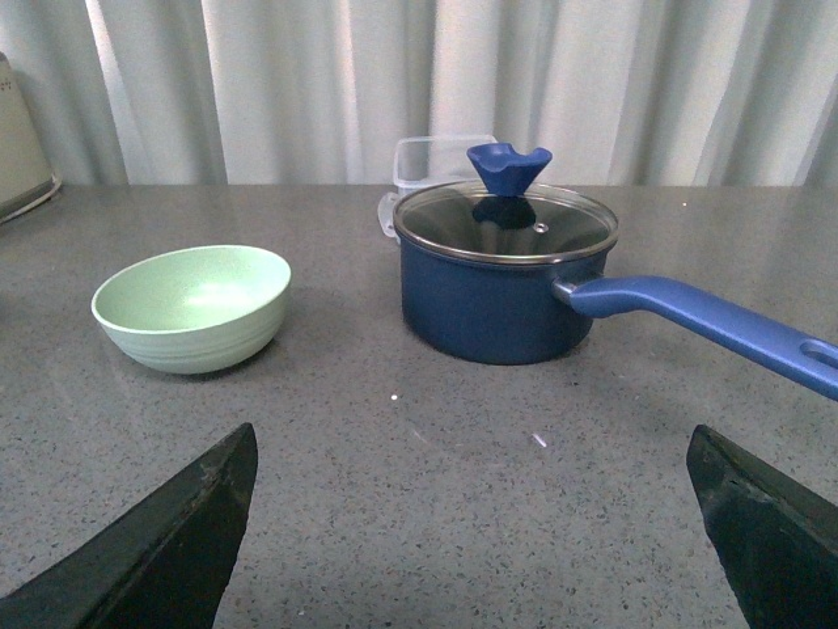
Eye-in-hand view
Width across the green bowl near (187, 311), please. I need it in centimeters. 12.6 cm
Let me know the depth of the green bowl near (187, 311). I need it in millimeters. 429 mm
